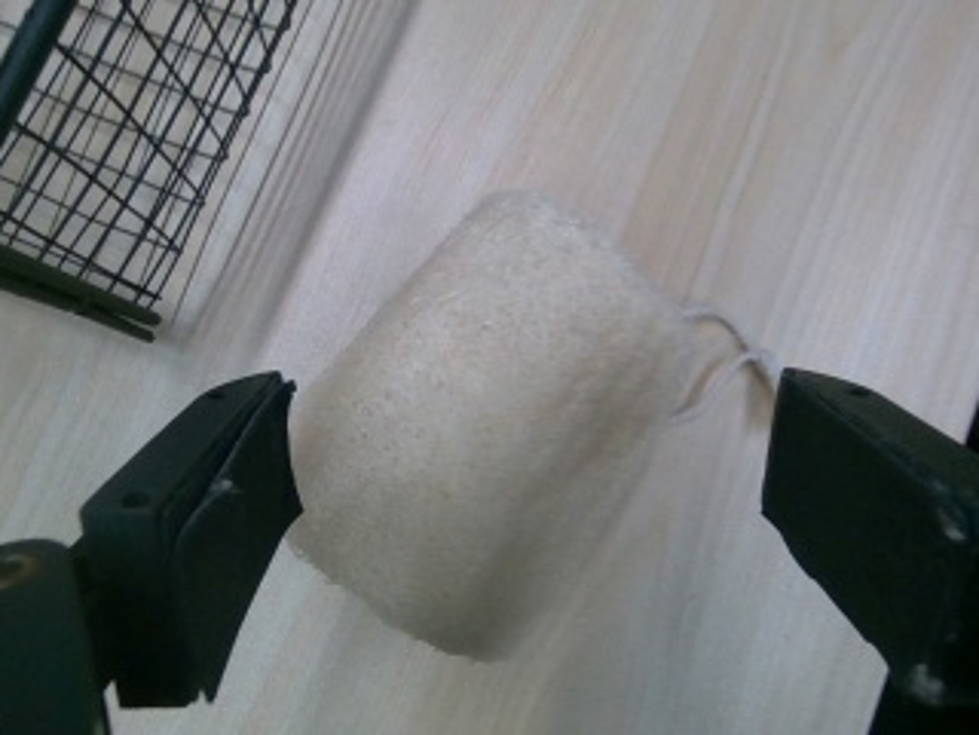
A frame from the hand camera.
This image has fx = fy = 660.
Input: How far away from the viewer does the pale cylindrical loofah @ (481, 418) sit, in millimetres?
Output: Roughly 112 millimetres.
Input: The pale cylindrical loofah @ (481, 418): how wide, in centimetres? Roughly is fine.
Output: Somewhere near 8 centimetres.
